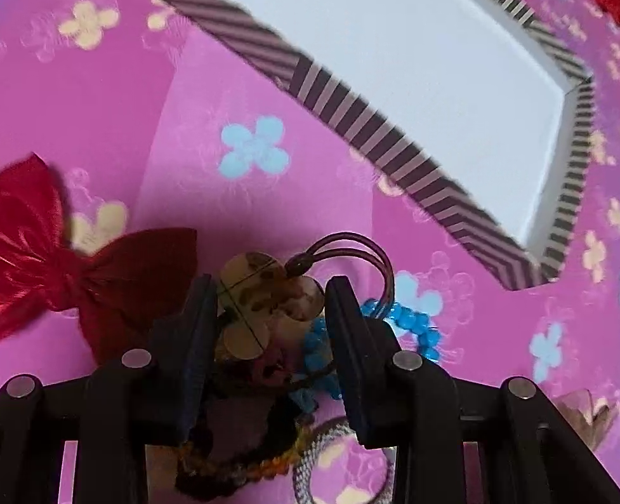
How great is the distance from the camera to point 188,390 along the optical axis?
78 millimetres

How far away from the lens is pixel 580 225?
26.1 centimetres

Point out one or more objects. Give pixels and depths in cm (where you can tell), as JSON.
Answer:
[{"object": "leopard-print flower hair tie", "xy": [267, 298]}, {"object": "blue bead bracelet", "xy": [407, 326]}, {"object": "grey striped hair ring", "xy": [341, 481]}, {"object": "red satin bow", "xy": [71, 263], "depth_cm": 13.7}]

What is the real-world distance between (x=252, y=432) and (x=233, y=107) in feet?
0.53

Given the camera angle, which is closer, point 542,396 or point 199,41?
point 542,396

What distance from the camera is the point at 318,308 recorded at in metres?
0.13

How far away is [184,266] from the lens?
0.522 ft

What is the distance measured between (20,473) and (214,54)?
21.1 cm

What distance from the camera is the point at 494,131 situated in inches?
9.65

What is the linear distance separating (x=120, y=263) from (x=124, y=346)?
3.4 centimetres

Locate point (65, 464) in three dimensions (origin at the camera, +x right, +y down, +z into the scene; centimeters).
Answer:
(-10.5, 10.1, 13.2)

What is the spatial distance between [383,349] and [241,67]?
6.81 inches

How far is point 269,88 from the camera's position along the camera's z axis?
0.654 ft

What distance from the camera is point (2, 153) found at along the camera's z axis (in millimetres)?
147

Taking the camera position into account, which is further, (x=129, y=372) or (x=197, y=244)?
(x=197, y=244)

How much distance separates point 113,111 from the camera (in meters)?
0.17

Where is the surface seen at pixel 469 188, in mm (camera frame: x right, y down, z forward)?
(100, -36, 226)

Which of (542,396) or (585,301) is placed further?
(585,301)
